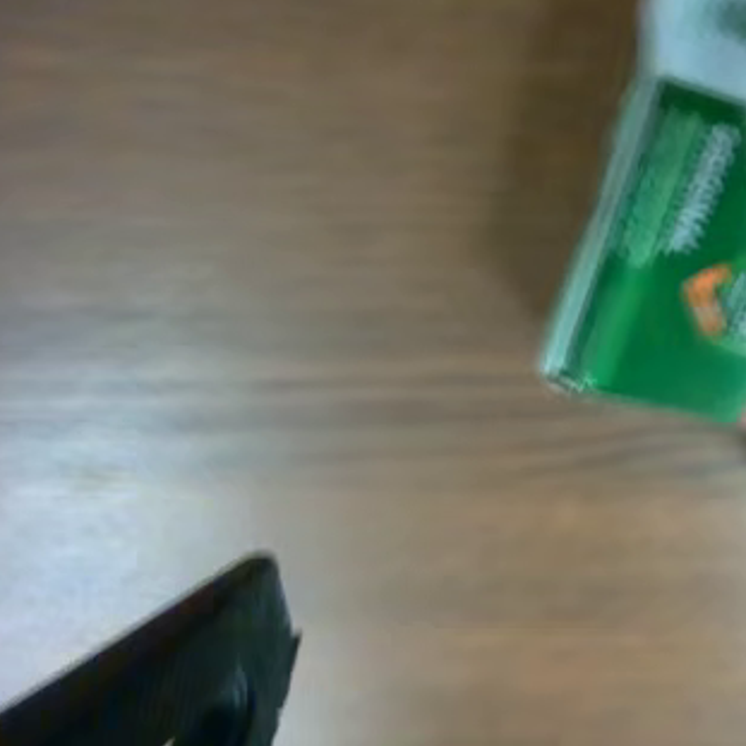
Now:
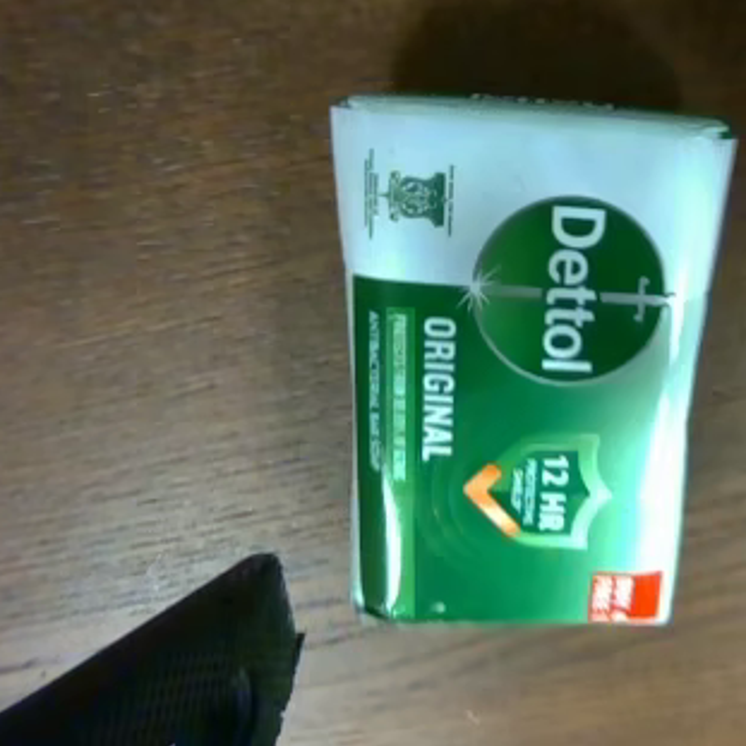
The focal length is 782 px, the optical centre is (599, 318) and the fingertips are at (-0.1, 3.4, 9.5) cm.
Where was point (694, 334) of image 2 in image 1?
out of view
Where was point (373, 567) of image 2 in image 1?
[585, 338]
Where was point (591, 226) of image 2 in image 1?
out of view
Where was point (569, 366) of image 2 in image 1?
out of view
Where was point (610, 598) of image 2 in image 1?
out of view
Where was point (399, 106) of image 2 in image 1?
out of view
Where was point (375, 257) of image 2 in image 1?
[685, 60]
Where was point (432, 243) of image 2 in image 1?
[739, 58]
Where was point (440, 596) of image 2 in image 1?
[635, 374]
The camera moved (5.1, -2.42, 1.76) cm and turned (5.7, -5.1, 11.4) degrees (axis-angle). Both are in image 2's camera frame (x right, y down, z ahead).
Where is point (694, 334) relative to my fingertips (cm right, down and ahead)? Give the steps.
Same point in image 1: out of view, so can't triangulate
Depth ≈ 12.1 cm
Right of the camera = (x - centre x) * depth / focal length = (694 - 599) * 12.1 / 782 = 1.5 cm
Down from the camera = (y - centre y) * depth / focal length = (334 - 318) * 12.1 / 782 = 0.2 cm
From the fingertips = (right, down, depth) - fingertips = (1.5, 0.2, 12.1) - (-0.1, 3.4, 9.5) = (1.6, -3.2, 2.6) cm
Is that point where the fingertips would close? no
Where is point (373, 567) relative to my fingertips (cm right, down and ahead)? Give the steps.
Same point in image 1: (585, 338)
Lens distortion: small
Corrected for the turn = (585, 338) rotated by (-5.7, 5.1, -11.4) degrees = (667, 411)
Disparity in x = 667 - 373 = 294 px
Pixels from centre = 667 - 599 = 68 px
Depth = (focal length * move right - pixels from centre * move ahead) / disparity = (782 * 5.1 - 68 * 1.76) / 294 = (3988.2 - 119.68) / 294 = 3868.52 / 294 = 13.2 cm
Right of the camera = (x - centre x) * depth / focal length = (373 - 599) * 13.2 / 782 = -3.8 cm
Down from the camera = (y - centre y) * depth / focal length = (567 - 318) * 13.2 / 782 = 4.2 cm
From the fingertips = (right, down, depth) - fingertips = (-3.8, 4.2, 13.2) - (-0.1, 3.4, 9.5) = (-3.7, 0.8, 3.7) cm
Is that point where the fingertips would close? no
